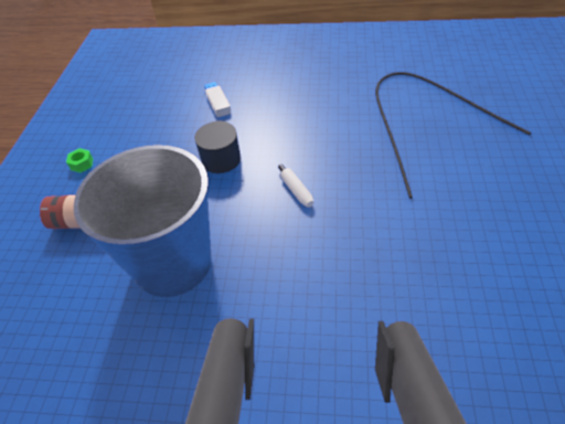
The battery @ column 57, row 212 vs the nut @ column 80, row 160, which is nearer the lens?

The battery

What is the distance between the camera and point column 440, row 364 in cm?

28.3 centimeters

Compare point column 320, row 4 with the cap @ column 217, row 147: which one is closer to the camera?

The cap @ column 217, row 147

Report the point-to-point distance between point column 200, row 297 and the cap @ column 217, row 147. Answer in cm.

12.6 centimeters

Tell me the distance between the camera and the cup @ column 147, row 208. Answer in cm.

33.8 centimeters

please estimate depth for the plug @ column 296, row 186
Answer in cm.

37.3 centimeters

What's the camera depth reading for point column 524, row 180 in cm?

37.3 centimeters

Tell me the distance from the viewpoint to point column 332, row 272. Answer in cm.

33.1 centimeters

